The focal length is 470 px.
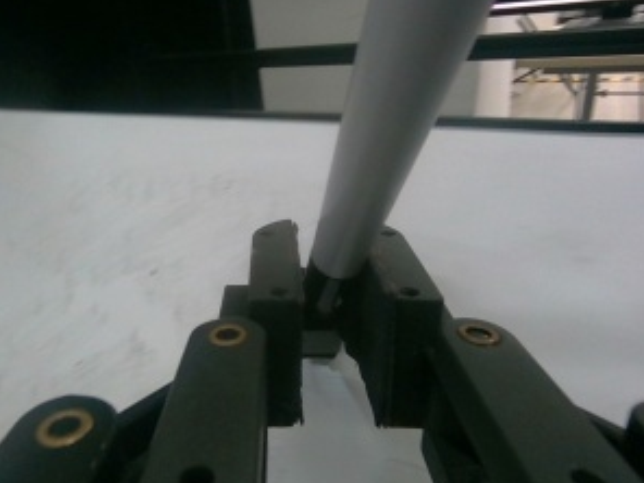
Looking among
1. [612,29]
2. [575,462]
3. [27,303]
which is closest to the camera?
[575,462]

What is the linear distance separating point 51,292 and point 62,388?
3.9 centimetres

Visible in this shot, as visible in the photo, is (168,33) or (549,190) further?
(168,33)

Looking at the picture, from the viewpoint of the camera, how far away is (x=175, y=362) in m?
0.136

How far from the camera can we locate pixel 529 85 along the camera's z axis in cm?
335.6

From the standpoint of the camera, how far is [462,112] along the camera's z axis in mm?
1484

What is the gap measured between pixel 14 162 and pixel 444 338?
229mm

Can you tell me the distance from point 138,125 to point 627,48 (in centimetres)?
74.2

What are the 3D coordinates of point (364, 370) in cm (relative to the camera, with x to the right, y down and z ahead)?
(0.8, 2.4, 8.9)

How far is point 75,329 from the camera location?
159mm

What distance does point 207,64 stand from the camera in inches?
47.28

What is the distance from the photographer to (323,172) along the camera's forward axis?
145 mm

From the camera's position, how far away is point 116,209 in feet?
0.574

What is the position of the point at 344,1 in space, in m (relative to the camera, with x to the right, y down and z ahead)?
(0.065, -0.703, 1.378)

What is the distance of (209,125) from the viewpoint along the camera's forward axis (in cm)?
17.4

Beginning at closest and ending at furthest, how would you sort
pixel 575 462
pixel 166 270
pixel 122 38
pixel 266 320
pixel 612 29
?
pixel 575 462 < pixel 266 320 < pixel 166 270 < pixel 612 29 < pixel 122 38

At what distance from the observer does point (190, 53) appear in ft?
3.690

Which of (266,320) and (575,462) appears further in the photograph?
(266,320)

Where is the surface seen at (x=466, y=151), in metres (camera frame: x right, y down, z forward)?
(0.039, -0.024, 0.130)

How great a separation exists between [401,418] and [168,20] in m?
1.350

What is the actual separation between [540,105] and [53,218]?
11.479 ft

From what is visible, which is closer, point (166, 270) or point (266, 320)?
point (266, 320)

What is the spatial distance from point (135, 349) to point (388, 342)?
0.099 metres
